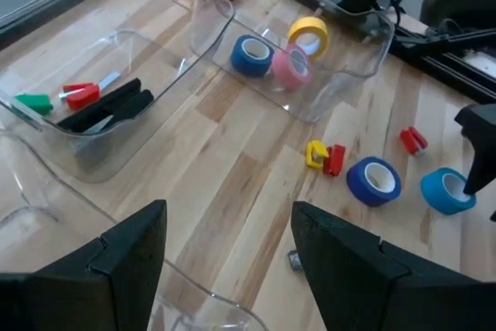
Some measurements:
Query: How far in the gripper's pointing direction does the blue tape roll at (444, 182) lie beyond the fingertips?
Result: 288 millimetres
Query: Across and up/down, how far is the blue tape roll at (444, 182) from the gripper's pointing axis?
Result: right by 327 millimetres / down by 105 millimetres
